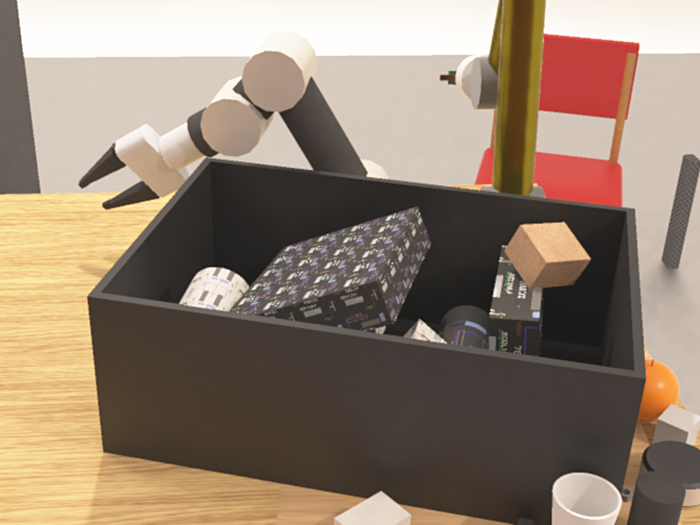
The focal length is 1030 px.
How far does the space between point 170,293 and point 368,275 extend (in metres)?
0.339

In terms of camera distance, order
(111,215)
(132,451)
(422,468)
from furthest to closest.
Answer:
(111,215) → (132,451) → (422,468)

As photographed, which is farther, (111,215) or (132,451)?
(111,215)

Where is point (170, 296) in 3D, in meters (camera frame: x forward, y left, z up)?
(1.373, 0.240, -0.045)

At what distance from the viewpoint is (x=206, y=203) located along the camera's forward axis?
1.474 m

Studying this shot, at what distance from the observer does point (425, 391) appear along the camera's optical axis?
1.099 m

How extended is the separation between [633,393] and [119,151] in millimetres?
851

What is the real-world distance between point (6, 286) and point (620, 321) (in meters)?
0.908

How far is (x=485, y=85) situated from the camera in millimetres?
1514

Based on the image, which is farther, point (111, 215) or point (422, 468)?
point (111, 215)

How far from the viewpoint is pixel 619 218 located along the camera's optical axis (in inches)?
54.23

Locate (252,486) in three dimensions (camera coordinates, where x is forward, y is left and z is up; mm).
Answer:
(1198, 113, -261)

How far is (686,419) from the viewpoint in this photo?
127.6 centimetres

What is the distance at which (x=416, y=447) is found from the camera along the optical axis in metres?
1.137

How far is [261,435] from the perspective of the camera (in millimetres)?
1176

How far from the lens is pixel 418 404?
3.639ft

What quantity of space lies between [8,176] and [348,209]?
1.476 metres

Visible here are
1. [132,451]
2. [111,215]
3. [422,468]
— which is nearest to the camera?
[422,468]

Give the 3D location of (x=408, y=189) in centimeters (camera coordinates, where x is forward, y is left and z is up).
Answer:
(142.2, -8.1, 10.1)

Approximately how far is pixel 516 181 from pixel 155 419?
0.620 metres

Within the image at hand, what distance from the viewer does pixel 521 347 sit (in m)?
1.250

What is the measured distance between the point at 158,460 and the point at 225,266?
39.4 centimetres
